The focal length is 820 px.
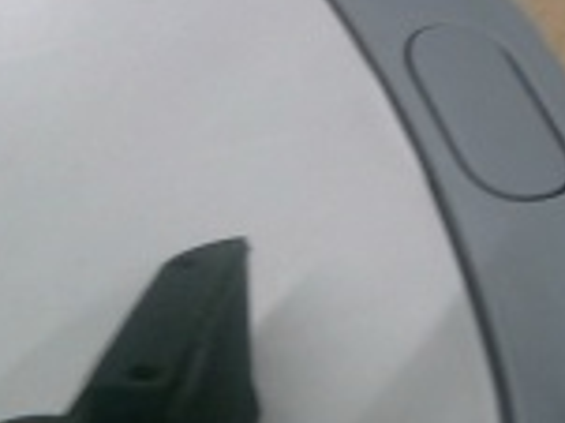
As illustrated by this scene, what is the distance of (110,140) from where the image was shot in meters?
0.116

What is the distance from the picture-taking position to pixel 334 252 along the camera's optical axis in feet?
0.334

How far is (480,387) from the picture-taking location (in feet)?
0.297

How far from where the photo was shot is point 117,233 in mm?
106

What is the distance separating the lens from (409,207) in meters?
0.113

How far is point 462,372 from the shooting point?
0.092 meters

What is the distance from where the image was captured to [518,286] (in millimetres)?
113

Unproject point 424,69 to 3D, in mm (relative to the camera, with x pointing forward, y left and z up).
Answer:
(144, -25, 25)

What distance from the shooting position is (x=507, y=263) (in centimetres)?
11.8

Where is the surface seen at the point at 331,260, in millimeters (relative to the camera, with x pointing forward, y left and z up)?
(101, -6, -6)

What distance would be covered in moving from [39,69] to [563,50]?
0.419 m

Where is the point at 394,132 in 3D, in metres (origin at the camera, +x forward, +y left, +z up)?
(0.126, -0.018, 0.012)

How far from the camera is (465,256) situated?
112mm
